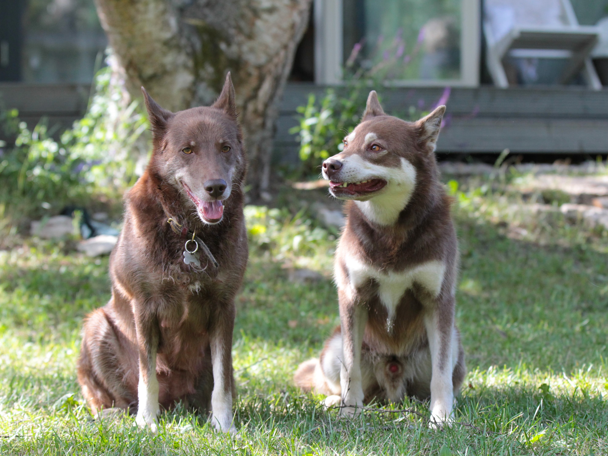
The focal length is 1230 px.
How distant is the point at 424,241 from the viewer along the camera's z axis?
22.1 ft

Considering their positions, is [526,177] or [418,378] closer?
[418,378]

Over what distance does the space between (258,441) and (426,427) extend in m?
0.88

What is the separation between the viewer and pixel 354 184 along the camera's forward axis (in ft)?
22.1

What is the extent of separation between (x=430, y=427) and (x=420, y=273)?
893 mm

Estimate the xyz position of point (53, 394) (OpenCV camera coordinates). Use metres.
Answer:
(-1.57, 1.05, 7.74)

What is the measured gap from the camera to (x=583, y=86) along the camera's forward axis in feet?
68.1

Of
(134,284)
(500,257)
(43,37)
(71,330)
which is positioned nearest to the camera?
(134,284)

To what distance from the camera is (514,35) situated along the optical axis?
19001 mm

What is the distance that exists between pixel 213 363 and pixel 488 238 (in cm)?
840

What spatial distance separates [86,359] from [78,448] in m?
1.69

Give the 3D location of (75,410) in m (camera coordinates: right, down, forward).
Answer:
(-1.31, 1.05, 7.10)

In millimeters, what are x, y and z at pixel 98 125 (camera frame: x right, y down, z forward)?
(-2549, -1268, 15288)

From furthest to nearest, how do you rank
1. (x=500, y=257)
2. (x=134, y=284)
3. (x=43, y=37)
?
1. (x=43, y=37)
2. (x=500, y=257)
3. (x=134, y=284)

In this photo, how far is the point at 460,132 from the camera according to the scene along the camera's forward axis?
18219 millimetres

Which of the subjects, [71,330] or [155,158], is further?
[71,330]

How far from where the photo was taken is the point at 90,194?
1466cm

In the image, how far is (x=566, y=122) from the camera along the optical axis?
1875 cm

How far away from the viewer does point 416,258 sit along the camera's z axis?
263 inches

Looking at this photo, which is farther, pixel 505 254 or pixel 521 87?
pixel 521 87

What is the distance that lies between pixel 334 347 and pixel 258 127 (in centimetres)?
714

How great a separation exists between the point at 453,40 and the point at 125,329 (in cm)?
1409

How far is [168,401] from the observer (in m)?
7.21
